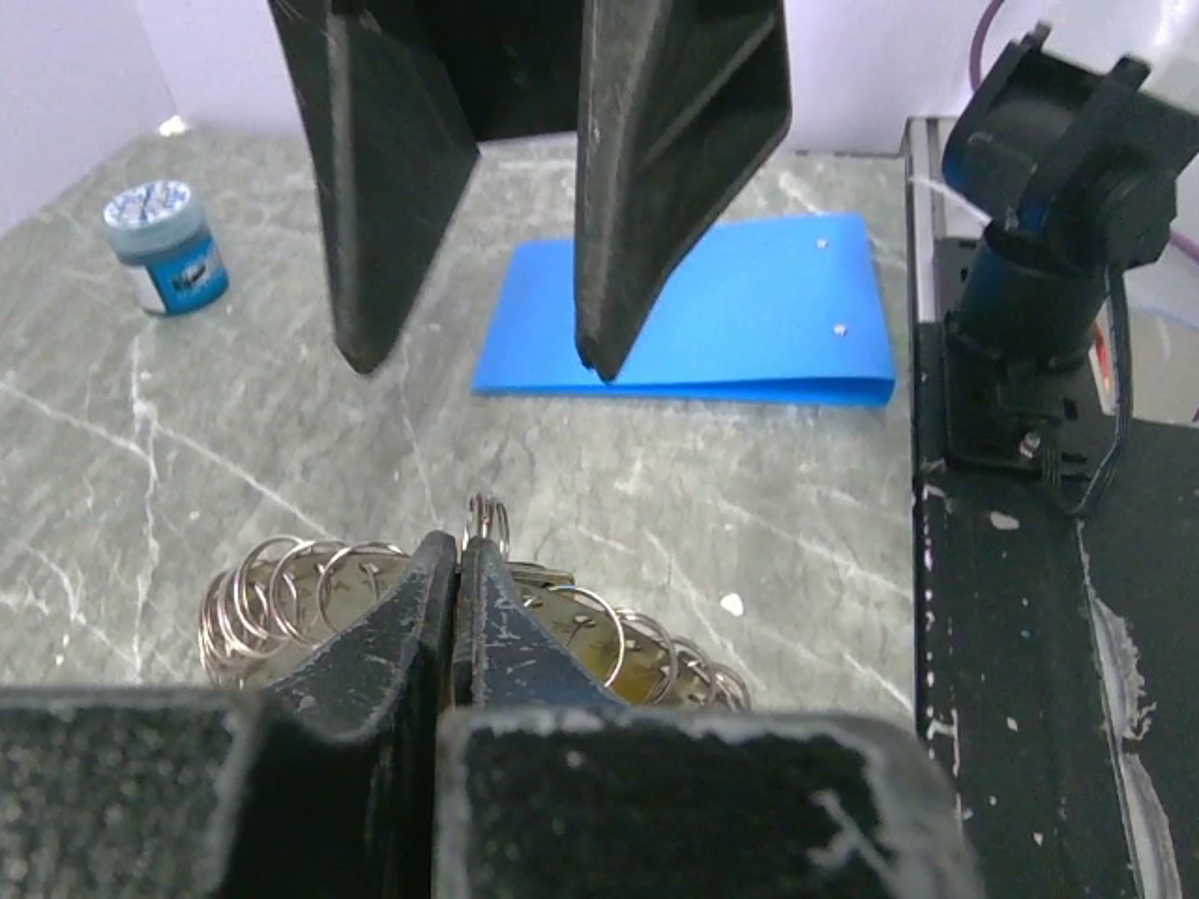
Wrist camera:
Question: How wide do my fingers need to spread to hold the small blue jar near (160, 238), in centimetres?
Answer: ~5.8 centimetres

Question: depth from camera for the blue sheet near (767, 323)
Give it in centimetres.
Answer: ~45.4 centimetres

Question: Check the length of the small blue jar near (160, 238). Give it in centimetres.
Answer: ~8.8 centimetres

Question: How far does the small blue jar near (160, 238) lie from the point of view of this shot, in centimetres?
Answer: ~52.3 centimetres

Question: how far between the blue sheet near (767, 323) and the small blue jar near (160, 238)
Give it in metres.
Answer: ~0.383 metres

